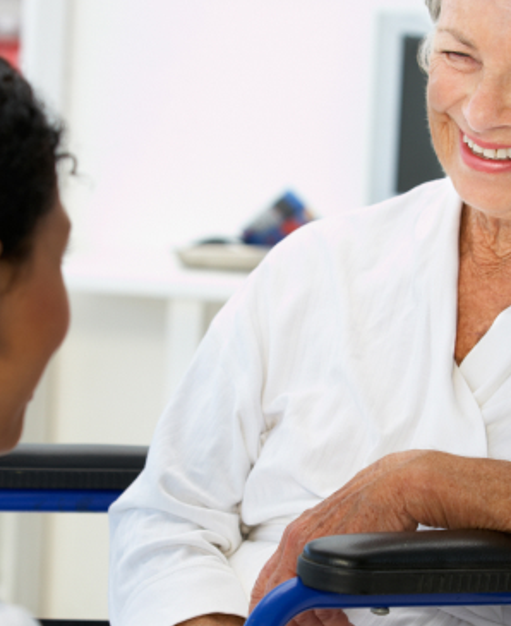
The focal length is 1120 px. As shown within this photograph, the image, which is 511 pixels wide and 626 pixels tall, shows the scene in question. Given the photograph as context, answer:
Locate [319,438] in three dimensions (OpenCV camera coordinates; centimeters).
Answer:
(7, 15, 130)

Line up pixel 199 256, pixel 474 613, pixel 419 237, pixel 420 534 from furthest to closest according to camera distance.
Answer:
1. pixel 199 256
2. pixel 419 237
3. pixel 474 613
4. pixel 420 534

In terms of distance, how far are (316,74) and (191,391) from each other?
2.18 meters

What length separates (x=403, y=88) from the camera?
9.86ft

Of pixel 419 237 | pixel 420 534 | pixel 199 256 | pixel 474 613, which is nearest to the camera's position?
pixel 420 534

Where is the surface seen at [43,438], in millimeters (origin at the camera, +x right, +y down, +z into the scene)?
(-614, 364, 3282)

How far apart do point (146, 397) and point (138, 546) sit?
2089mm

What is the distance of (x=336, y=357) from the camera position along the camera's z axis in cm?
134

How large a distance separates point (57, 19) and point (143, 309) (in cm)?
90

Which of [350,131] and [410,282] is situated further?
[350,131]

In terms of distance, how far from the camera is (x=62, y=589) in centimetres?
331

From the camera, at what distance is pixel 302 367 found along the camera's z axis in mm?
1363

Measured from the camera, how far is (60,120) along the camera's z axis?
0.76 meters

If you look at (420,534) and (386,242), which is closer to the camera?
(420,534)

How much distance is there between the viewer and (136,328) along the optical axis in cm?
336

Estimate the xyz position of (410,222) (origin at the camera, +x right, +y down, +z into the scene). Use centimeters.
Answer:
(20, -12, 145)

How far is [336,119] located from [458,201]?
2.03 m

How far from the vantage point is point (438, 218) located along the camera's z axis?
55.6 inches

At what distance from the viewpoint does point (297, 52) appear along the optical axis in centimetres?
340

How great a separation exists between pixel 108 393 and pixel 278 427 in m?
2.11

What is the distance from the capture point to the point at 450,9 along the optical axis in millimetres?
1283

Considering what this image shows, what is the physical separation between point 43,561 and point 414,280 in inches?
88.4

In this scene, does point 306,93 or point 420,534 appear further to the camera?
point 306,93
